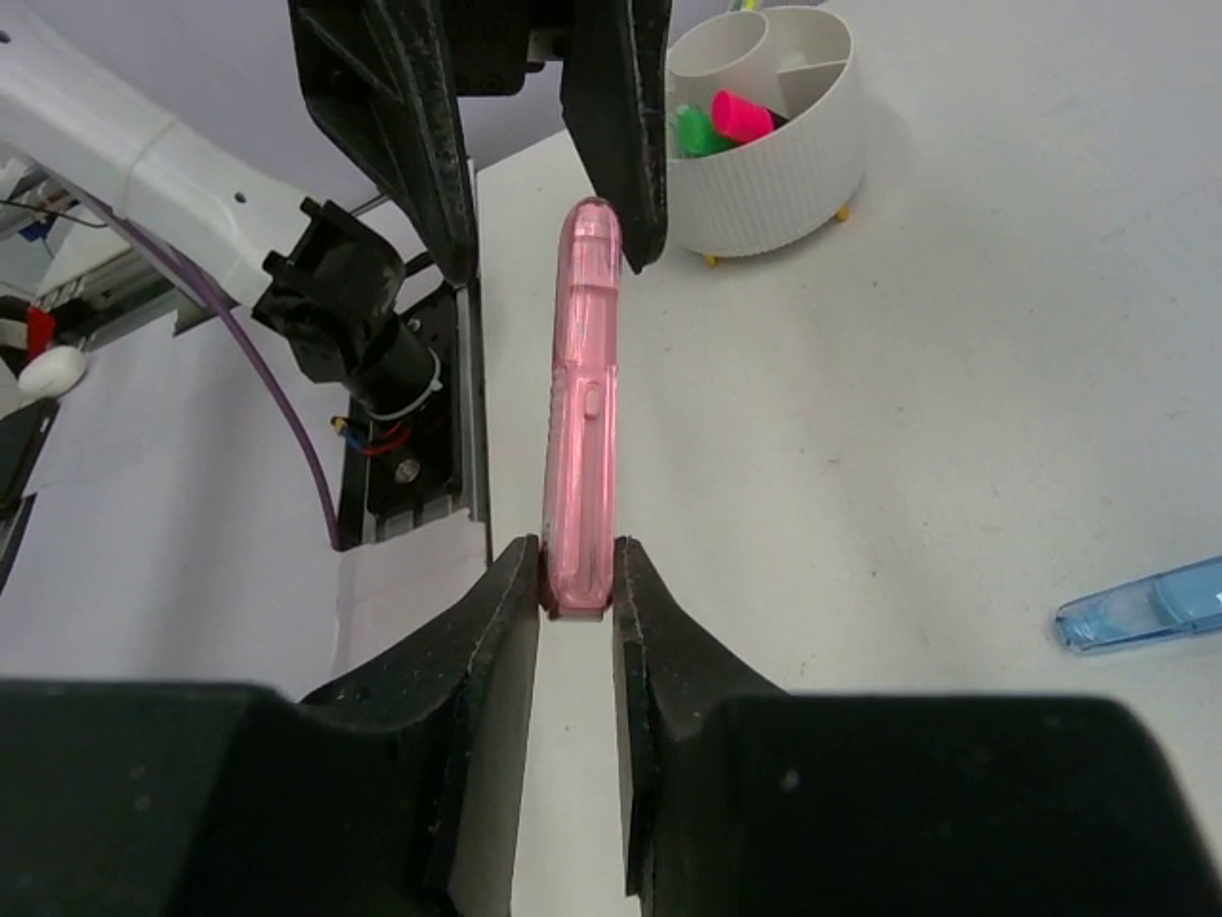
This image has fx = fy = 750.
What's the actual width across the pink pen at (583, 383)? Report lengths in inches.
about 0.5in

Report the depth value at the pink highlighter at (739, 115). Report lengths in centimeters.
about 39.6cm

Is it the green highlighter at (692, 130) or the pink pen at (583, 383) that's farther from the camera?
the green highlighter

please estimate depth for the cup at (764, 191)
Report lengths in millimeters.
about 430mm

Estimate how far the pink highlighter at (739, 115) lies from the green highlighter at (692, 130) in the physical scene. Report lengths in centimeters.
about 2.9cm

